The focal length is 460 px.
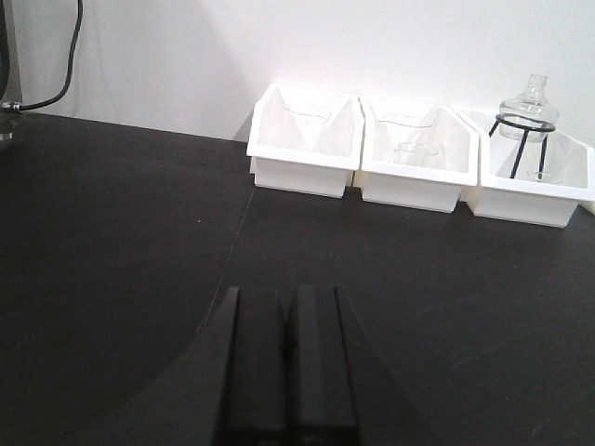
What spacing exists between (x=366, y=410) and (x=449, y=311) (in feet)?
1.324

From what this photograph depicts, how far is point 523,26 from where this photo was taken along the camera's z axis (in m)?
0.741

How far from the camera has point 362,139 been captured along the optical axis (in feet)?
2.121

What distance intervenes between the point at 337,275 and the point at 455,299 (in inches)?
4.64

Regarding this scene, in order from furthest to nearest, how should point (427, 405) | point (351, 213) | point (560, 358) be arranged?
point (351, 213) → point (560, 358) → point (427, 405)

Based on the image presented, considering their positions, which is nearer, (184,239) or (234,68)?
(184,239)

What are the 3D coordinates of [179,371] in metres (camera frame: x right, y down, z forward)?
(-0.018, 0.029, 0.080)

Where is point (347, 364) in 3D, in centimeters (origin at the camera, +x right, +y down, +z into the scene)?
(1.1, 2.9, 8.4)

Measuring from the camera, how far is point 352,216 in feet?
2.022

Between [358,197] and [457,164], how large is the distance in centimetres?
14.8

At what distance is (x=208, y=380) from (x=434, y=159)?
2.292 ft

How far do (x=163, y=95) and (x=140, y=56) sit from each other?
74mm

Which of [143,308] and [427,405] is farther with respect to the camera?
[143,308]

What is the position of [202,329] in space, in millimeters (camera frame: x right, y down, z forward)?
(-68, 103, 381)

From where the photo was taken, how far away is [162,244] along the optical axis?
0.495 metres

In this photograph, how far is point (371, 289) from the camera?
0.462 m

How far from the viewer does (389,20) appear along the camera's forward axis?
0.752 meters

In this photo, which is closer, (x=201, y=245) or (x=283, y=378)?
(x=283, y=378)

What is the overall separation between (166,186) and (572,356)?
50.0 cm

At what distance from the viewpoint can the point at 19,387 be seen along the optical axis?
30.9 centimetres

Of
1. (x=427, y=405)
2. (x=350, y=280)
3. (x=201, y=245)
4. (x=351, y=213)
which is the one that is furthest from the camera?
(x=351, y=213)

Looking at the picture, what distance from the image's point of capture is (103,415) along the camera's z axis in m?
0.291

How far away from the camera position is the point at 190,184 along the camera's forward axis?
0.654 meters
